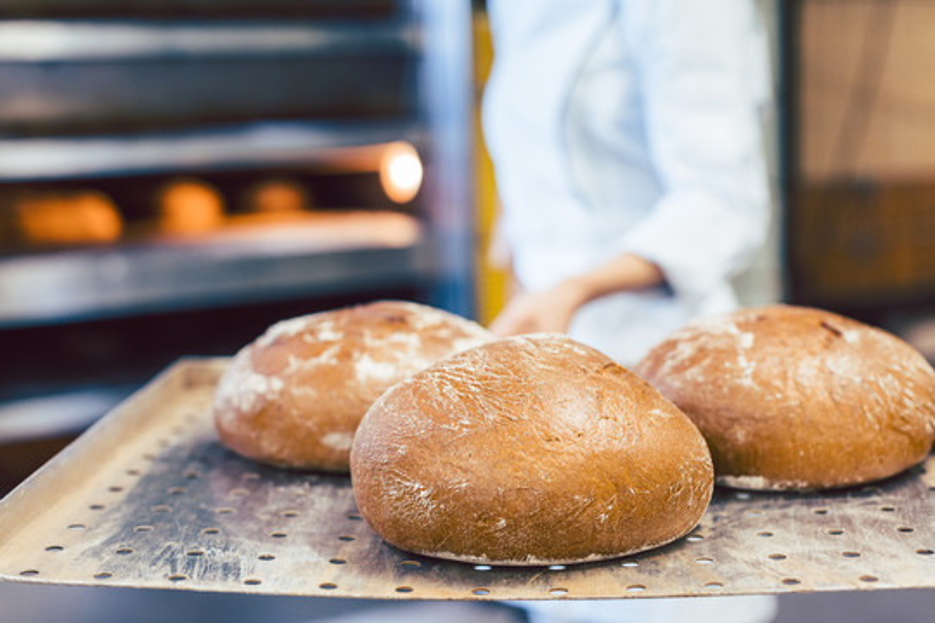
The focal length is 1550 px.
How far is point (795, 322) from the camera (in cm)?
110.3
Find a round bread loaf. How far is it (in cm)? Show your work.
Location: (528, 459)
Opposite edges: (352, 456), (709, 462)
Size in the image = sqrt((709 - 352)^2 + (462 - 456)^2) = 357 px
Physical size ≈ 22.0 cm
Depth = focal length * physical size / size in the image = 1550 * 22.0 / 357 = 95.5 cm
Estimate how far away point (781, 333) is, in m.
1.09
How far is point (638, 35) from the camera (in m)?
1.31
